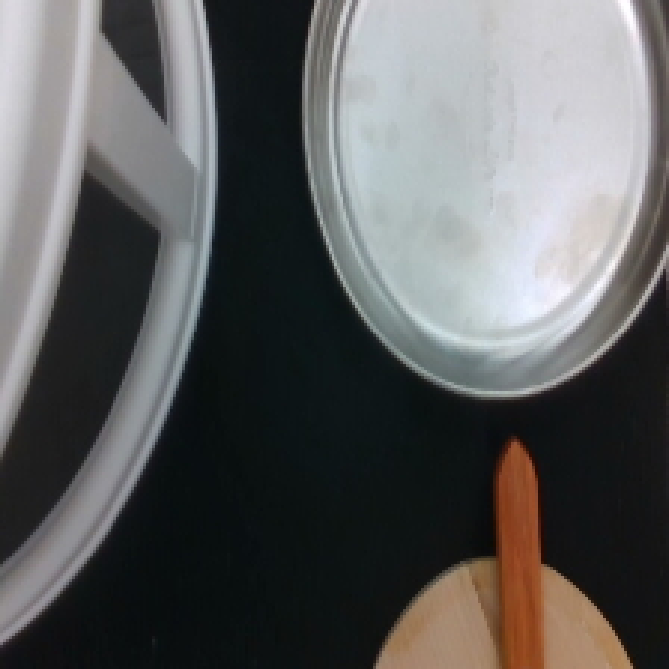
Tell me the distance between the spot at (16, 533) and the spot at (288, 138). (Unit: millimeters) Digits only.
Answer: 160
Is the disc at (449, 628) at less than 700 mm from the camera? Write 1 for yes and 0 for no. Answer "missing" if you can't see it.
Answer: 1
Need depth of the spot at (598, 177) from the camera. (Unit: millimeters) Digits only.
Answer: 322
